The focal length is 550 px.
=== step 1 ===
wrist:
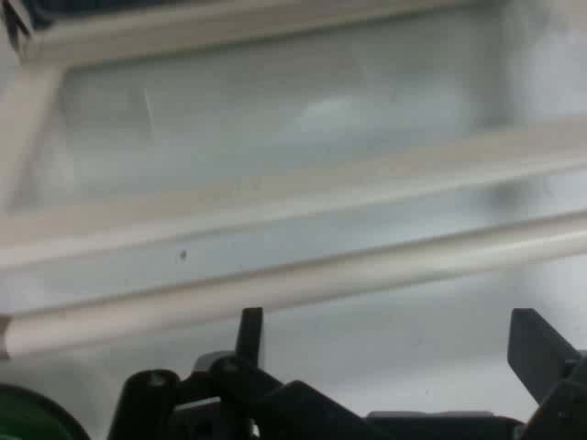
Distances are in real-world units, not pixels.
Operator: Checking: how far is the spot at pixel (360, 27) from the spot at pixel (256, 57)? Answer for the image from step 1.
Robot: approx. 0.074m
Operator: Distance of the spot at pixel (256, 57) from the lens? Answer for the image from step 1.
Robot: approx. 0.379m
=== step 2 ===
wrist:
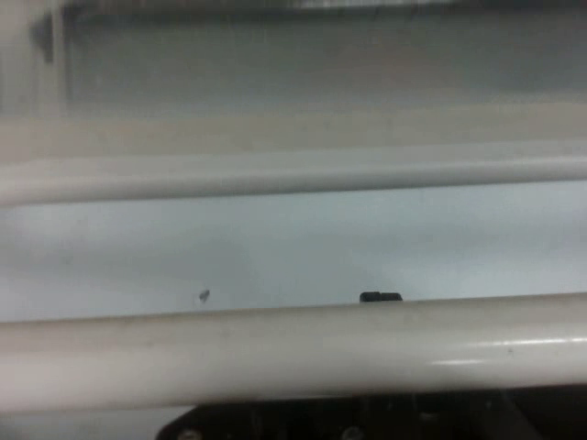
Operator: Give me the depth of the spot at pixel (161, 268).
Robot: approx. 0.255m
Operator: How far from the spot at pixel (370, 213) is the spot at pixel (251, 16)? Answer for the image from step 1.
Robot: approx. 0.148m
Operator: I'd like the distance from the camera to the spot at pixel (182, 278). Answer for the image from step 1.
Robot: approx. 0.368m
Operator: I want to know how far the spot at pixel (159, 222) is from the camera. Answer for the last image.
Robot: approx. 0.253m
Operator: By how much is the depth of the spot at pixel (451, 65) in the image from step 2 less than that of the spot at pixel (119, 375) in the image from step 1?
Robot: 0.107m
